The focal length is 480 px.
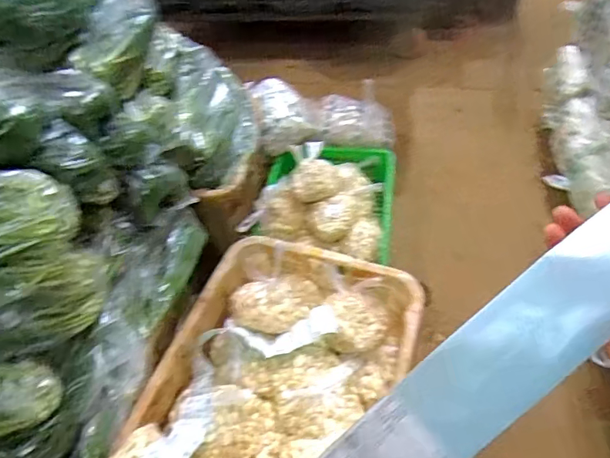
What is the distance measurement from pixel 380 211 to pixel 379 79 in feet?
3.34

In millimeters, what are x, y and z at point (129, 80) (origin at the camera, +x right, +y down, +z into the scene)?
(-401, -339, 1099)

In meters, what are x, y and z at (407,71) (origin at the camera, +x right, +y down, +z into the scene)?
(0.486, -0.745, 2.274)

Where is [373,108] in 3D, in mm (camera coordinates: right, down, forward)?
(252, -440, 1756)

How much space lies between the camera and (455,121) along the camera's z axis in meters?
1.87

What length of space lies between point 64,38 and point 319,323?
809 millimetres

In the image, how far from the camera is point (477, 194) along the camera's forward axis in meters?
1.77

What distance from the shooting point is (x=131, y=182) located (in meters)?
1.01

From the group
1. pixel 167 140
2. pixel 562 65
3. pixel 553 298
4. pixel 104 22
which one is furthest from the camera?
pixel 562 65

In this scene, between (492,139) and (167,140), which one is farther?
(492,139)

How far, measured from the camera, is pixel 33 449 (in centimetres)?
81.6

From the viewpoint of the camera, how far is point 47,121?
875mm

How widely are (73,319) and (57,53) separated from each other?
55.1cm

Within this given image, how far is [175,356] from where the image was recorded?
3.417ft

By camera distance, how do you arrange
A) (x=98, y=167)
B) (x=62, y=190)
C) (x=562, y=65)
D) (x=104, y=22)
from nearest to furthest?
(x=62, y=190), (x=98, y=167), (x=104, y=22), (x=562, y=65)

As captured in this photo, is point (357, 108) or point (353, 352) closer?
point (353, 352)

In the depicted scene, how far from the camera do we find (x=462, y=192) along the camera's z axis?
1.78 m

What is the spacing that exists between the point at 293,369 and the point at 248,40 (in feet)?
5.76

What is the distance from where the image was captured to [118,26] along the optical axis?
3.480 ft

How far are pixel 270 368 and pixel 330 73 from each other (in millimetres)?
1616

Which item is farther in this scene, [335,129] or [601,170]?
[335,129]

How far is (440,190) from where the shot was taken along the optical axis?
1.80 m

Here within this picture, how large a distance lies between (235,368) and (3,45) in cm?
81.1
